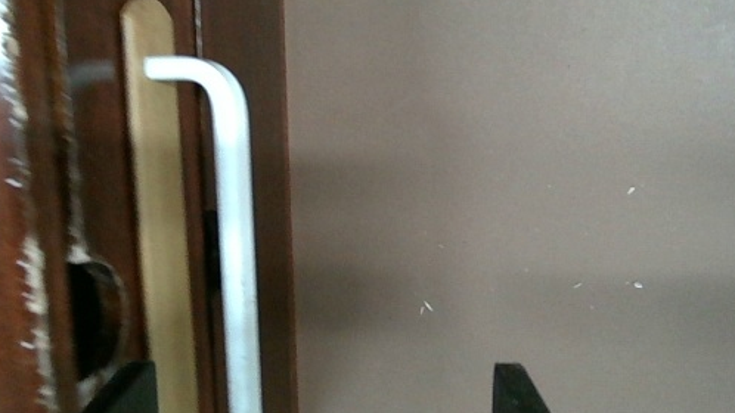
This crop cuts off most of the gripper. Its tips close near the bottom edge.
**Question:** What move in the plane perpendicular to the gripper's axis makes the tool tip face the pale strip at (158, 261) head-on? I need it in mm. Leave out the unit. Positive means right and up.
**Answer:** (-61, +29)

**Question:** Hey, is the drawer at (238, 40) within 260 millimetres of your fingertips right now? True or false?
**Answer:** true

**Question:** Does the TCP fall short of the pale strip at (158, 261) after 20 millimetres along its heading? True or false?
**Answer:** true

